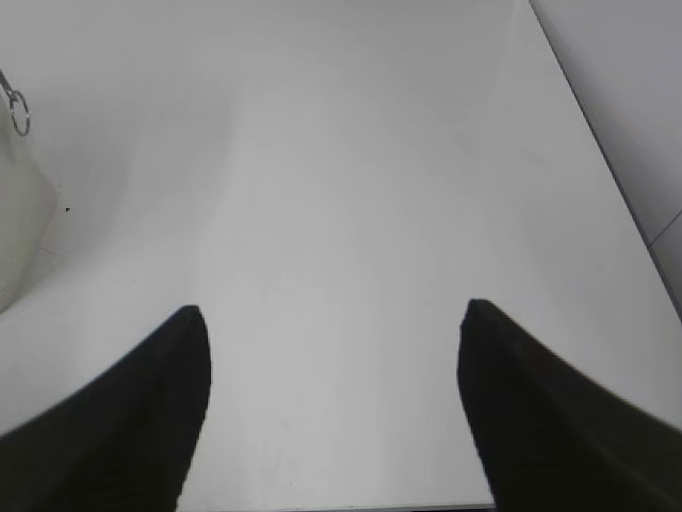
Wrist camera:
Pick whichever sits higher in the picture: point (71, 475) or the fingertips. The fingertips.
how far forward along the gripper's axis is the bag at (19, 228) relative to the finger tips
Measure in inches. 10.0 inches.
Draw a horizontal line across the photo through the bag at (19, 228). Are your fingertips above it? No.
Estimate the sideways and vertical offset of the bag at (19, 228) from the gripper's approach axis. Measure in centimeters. Left 22.4 centimeters and down 7.8 centimeters.
